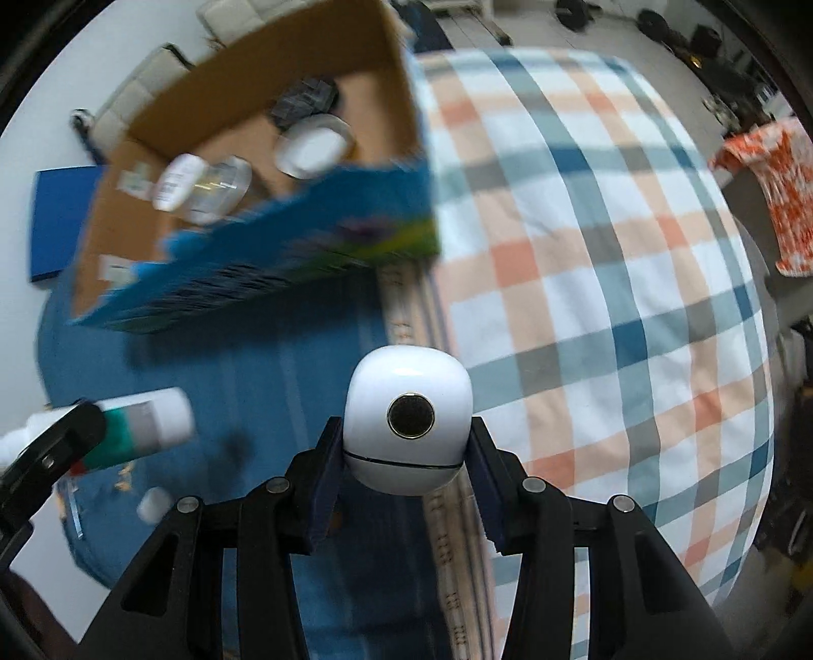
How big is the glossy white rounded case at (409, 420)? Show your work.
Real size ≈ 4.2 cm
Endpoints: (345, 410), (468, 430)
Size in pixels = √((468 − 345)² + (430 − 410)²) = 125 px
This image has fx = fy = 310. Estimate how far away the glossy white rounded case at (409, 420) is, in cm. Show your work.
Distance from the camera = focal length × real size / size in pixels = 310 × 4.2 / 125 = 10.4 cm
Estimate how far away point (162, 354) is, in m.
0.225
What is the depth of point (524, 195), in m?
0.172
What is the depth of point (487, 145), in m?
0.180
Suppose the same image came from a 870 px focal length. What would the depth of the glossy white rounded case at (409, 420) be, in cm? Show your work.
Distance from the camera = focal length × real size / size in pixels = 870 × 4.2 / 125 = 29.2 cm
